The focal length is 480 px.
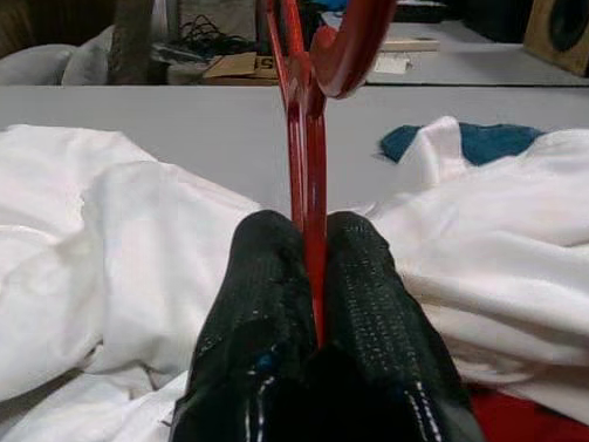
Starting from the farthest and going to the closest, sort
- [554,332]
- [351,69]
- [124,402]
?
[124,402]
[554,332]
[351,69]

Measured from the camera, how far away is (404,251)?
0.626 feet

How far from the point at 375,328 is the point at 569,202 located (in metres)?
0.155

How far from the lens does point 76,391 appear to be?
0.198 m

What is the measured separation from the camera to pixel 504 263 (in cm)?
16.7

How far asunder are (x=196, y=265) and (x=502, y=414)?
139mm

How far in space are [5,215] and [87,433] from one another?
18.4 cm

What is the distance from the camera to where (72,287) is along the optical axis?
0.768 ft

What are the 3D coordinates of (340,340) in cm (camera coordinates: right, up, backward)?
(0.6, -1.6, -6.4)

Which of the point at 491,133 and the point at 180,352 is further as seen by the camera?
the point at 491,133

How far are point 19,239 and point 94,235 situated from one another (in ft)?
0.189

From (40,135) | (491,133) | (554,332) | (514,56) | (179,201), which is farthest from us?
(514,56)

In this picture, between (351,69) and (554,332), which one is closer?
(351,69)

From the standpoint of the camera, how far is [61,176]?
0.332 metres

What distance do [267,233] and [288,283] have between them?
1.3 cm

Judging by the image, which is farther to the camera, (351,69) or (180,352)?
(180,352)

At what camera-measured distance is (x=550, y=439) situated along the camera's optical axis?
165 millimetres

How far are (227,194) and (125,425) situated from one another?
0.150 m

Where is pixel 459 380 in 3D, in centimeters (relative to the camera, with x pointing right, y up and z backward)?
(2.1, -2.1, -6.5)

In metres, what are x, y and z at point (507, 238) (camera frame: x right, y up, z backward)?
(0.074, -0.006, -0.170)

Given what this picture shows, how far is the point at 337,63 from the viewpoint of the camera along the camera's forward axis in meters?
0.064

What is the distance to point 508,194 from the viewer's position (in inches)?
7.96

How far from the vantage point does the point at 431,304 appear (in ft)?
0.556
